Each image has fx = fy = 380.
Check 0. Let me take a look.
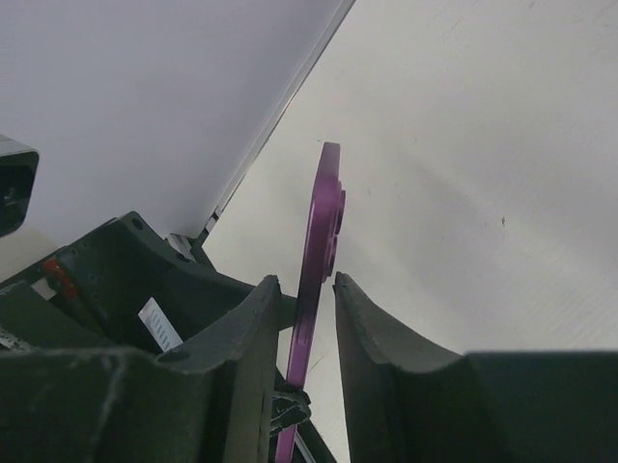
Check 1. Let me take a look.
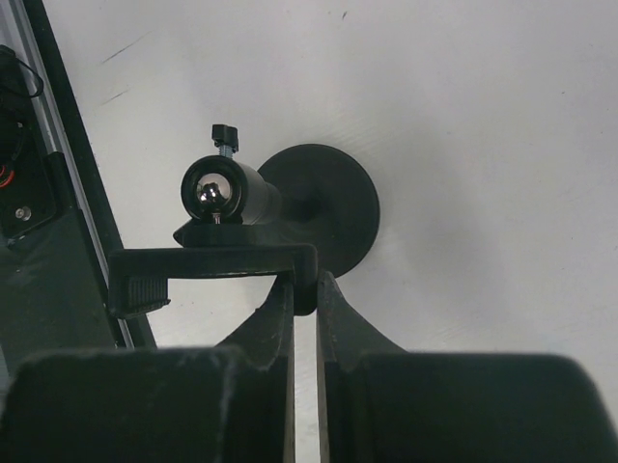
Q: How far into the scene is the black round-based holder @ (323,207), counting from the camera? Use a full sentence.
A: The range from the camera to the black round-based holder @ (323,207) is 30.2 cm.
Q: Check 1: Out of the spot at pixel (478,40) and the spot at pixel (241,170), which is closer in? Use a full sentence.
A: Comparing the spot at pixel (478,40) with the spot at pixel (241,170), the nearer to the camera is the spot at pixel (241,170).
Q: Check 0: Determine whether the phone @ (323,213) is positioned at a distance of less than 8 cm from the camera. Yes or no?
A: no
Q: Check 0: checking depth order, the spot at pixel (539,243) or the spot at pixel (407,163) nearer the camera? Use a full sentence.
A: Of the spot at pixel (539,243) and the spot at pixel (407,163), the shallower in depth is the spot at pixel (539,243).
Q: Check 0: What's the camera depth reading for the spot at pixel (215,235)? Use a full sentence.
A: The spot at pixel (215,235) appears at a camera distance of 53.0 cm.
